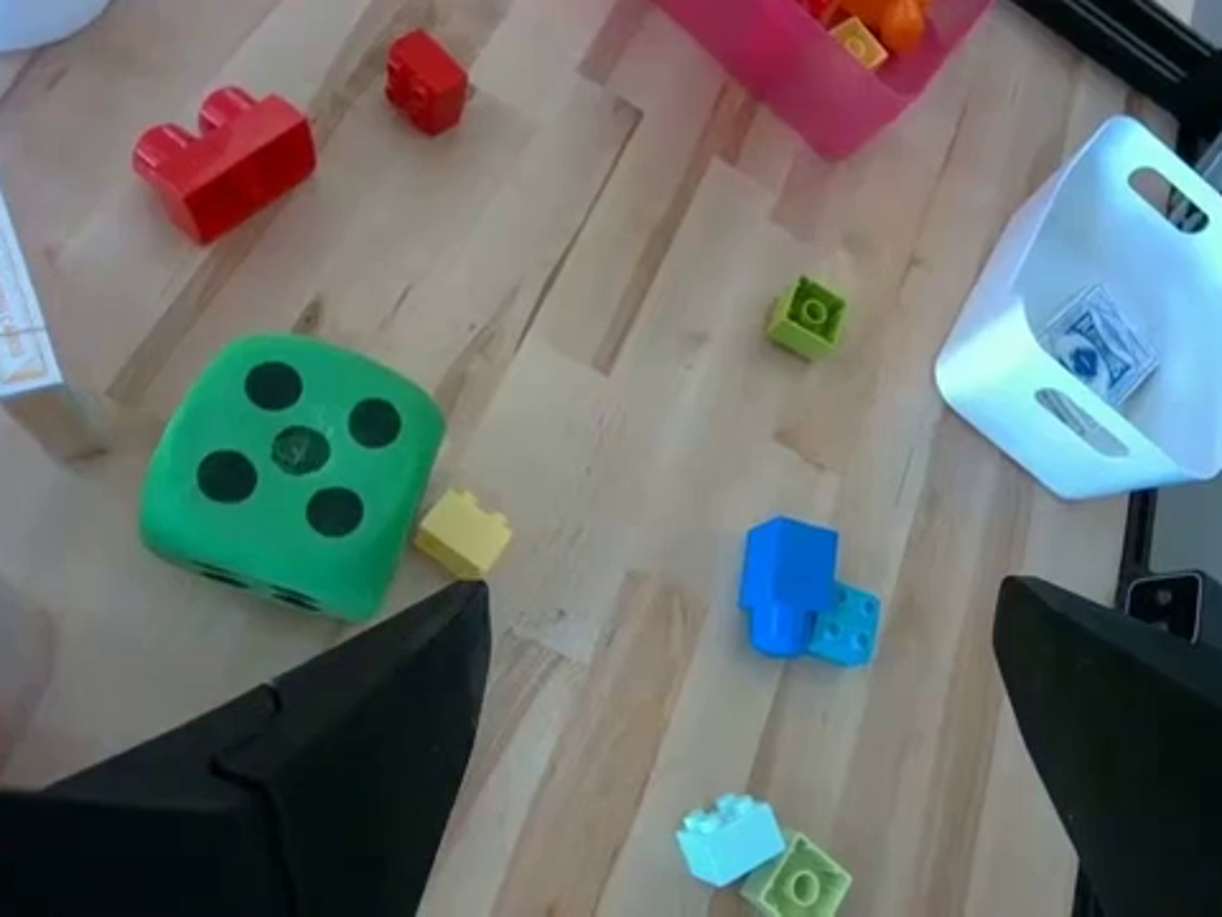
Am I right that the green die at pixel <294, 459> is wider than 2 in? Yes or no? -> yes
What's the camera depth reading for the small yellow brick at pixel <462, 536> in inches? -> 12.6 in
